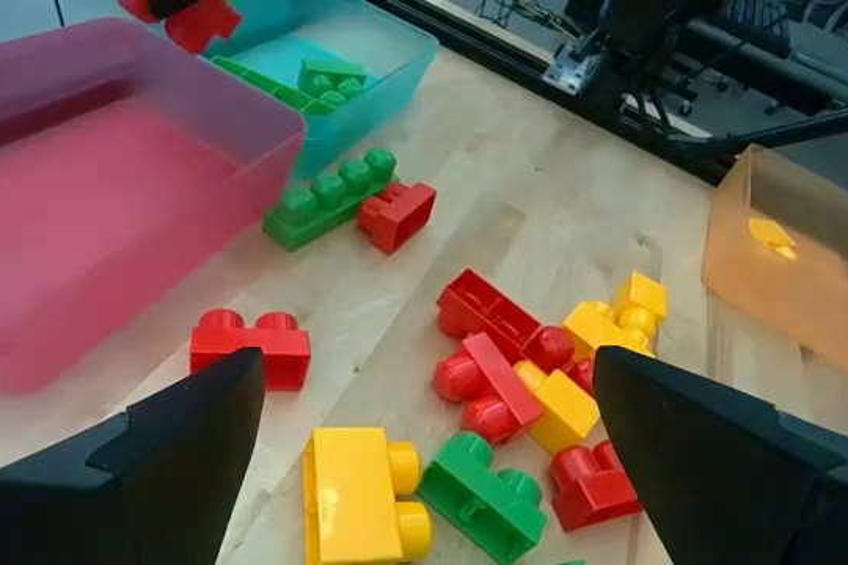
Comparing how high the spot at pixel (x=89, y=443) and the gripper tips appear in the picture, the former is lower.
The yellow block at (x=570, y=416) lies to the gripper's right.
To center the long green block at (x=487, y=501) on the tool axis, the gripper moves 0.045 m right and 0.134 m down.
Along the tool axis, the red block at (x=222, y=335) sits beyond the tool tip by 0.156 m.
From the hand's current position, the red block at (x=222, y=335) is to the left.
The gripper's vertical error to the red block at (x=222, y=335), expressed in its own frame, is 0.064 m down.
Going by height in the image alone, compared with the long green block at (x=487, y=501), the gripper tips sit higher.
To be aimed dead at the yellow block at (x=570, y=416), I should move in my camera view down.
